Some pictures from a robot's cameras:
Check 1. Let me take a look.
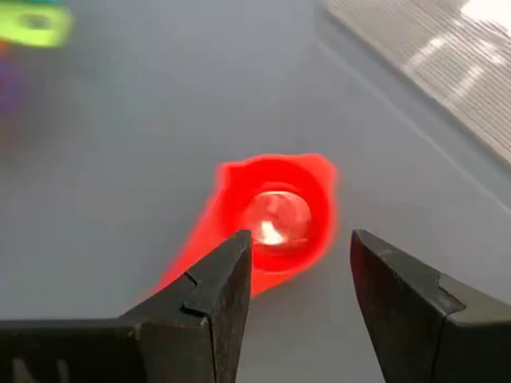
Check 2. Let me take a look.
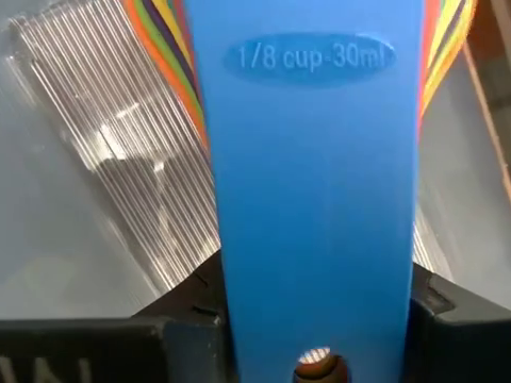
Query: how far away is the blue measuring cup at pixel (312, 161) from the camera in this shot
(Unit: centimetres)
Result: 5.5
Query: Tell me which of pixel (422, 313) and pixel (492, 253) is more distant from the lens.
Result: pixel (492, 253)
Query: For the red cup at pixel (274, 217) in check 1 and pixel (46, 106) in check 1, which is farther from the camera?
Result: pixel (46, 106) in check 1
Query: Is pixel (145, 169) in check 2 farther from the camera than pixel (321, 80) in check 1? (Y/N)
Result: N
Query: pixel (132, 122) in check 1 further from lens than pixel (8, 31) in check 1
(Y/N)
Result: Y
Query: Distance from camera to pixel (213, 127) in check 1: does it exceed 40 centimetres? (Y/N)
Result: N
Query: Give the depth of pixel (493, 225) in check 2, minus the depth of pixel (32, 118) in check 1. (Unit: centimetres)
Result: -4.5
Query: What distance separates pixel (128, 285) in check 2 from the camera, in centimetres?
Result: 16.7
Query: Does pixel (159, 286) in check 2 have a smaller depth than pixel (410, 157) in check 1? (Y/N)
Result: Y
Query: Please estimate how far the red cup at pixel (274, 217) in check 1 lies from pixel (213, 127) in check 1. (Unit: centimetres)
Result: 8.4
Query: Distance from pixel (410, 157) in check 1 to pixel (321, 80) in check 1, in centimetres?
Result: 7.8
